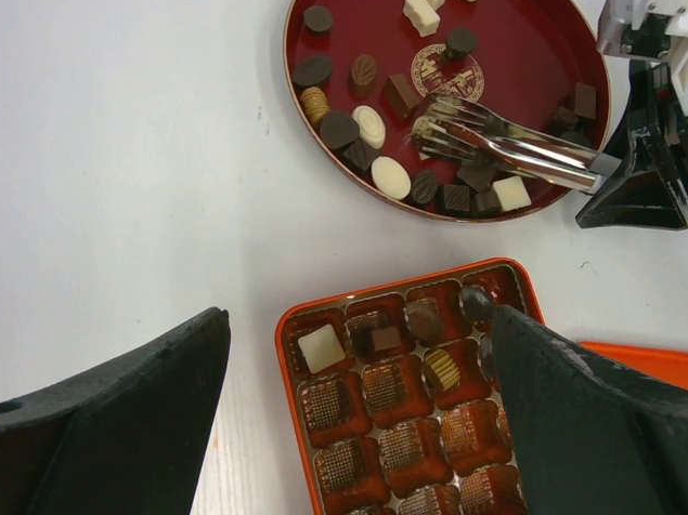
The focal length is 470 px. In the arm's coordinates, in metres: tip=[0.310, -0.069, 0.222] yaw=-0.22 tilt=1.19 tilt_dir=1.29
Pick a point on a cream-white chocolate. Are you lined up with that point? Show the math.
Cream-white chocolate: pixel (365, 115)
Going straight down, the gripper lands at: (320, 362)
Gap right in the image ~ 0.034 m
Gap up in the image ~ 0.204 m
Image right, in the arm's axes = (cos(yaw), sin(yaw)) = (cos(-0.22), sin(-0.22)) = (0.976, -0.218)
Image up, in the arm's axes = (-sin(yaw), cos(yaw)) = (0.218, 0.976)
Move = gap right * image right + gap up * image up = 0.034 * (0.976, -0.218) + 0.204 * (0.218, 0.976) = (0.078, 0.192) m
Target = tip + move = (0.310, -0.069) + (0.078, 0.192) = (0.388, 0.123) m
Distance to move = sqrt(0.078**2 + 0.192**2) = 0.207 m
Lined up (within 0.02 m)? 0.207 >= 0.02, so no
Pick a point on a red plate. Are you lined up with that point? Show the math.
Red plate: pixel (537, 55)
Going straight down, the gripper lands at: (320, 362)
Gap right in the image ~ 0.209 m
Gap up in the image ~ 0.300 m
Image right, in the arm's axes = (cos(yaw), sin(yaw)) = (cos(-0.22), sin(-0.22)) = (0.976, -0.218)
Image up, in the arm's axes = (-sin(yaw), cos(yaw)) = (0.218, 0.976)
Move = gap right * image right + gap up * image up = 0.209 * (0.976, -0.218) + 0.300 * (0.218, 0.976) = (0.269, 0.247) m
Target = tip + move = (0.310, -0.069) + (0.269, 0.247) = (0.579, 0.178) m
Distance to move = sqrt(0.269**2 + 0.247**2) = 0.365 m
Lined up (within 0.02 m)? 0.365 >= 0.02, so no
